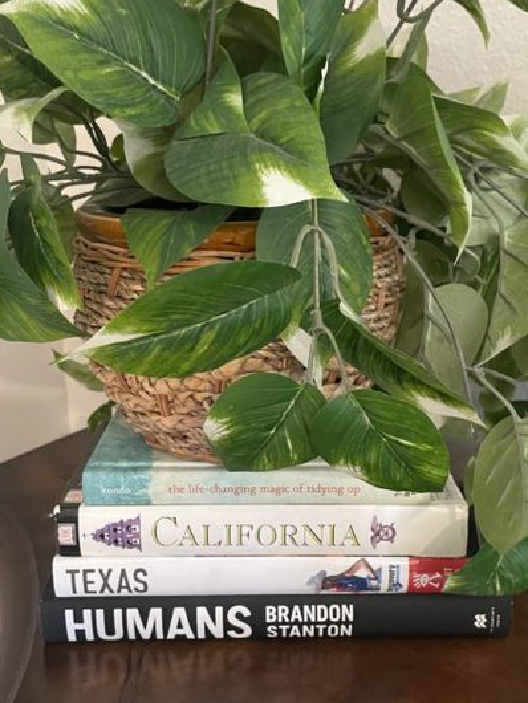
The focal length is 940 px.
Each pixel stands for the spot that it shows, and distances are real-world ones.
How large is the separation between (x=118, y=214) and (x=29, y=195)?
0.10 m

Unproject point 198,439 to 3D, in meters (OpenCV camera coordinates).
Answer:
(-0.04, 0.06, 0.60)

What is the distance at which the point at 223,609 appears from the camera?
1.92 ft

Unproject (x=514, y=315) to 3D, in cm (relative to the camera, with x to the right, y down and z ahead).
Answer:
(14, -2, 54)

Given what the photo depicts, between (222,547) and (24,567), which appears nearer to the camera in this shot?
(222,547)

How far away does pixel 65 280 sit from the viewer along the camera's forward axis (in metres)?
0.48

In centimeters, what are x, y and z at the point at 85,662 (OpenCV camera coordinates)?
(-11, 19, 58)

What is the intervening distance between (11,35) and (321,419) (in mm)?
285

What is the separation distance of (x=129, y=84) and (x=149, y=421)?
243 mm

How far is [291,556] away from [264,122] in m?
0.28

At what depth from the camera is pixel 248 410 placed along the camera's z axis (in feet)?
1.45

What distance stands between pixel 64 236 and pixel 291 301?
0.81 feet

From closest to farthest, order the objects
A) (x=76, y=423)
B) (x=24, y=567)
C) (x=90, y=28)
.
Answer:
(x=90, y=28)
(x=24, y=567)
(x=76, y=423)

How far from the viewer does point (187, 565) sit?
0.59 metres

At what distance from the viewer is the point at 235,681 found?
55 centimetres

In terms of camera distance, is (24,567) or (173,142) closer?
(173,142)

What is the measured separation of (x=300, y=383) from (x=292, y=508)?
0.16 metres

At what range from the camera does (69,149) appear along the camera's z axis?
61cm

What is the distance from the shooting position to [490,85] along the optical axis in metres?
0.70

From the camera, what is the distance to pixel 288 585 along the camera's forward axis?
0.59 m

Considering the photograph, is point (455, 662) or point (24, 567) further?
point (24, 567)

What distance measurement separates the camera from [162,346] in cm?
42

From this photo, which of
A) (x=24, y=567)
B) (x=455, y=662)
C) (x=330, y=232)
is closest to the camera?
(x=330, y=232)
